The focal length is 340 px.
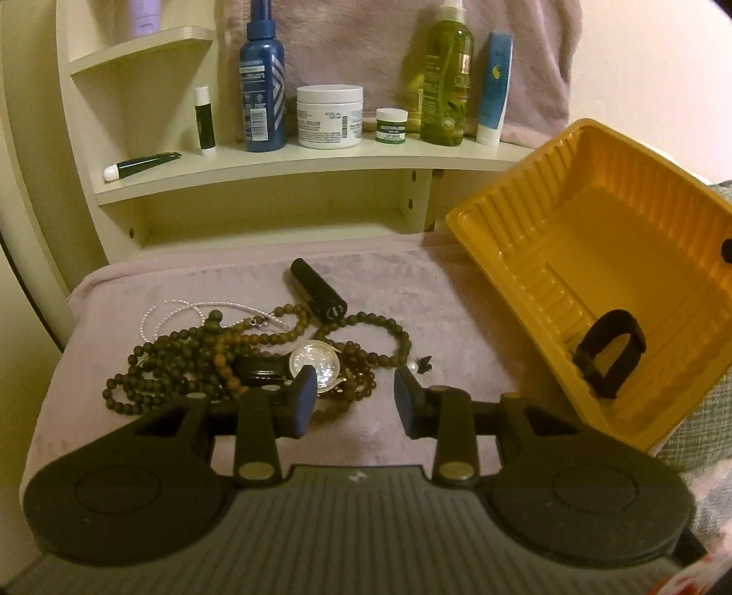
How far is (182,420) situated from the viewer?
77 mm

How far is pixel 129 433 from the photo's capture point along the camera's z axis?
6.2cm

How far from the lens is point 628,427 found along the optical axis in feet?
0.554

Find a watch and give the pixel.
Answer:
(318, 364)

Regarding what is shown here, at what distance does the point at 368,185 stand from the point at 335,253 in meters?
0.117

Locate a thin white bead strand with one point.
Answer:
(183, 308)

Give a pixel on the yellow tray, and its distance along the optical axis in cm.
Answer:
(590,256), 26.7 cm

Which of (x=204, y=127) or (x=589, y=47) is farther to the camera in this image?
(x=589, y=47)

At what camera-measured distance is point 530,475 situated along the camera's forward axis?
0.173ft

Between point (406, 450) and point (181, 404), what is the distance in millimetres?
133

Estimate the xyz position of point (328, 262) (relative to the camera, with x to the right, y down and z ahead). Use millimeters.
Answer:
(-28, -25, 308)

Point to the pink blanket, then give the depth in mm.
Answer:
(458,321), 255 mm

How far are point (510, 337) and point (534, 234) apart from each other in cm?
13.4

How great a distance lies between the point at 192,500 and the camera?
0.152ft

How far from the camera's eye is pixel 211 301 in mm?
262

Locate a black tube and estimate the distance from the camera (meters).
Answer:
[318,295], 0.251 meters

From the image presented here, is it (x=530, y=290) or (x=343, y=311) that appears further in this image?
(x=530, y=290)

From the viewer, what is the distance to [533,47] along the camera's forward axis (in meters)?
0.284

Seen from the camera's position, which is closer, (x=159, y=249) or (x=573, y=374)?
(x=573, y=374)

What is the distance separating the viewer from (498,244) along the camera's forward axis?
1.049ft

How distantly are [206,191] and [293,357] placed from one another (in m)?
0.261

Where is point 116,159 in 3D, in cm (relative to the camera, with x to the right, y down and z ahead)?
(-25.2, -13.5, 26.8)
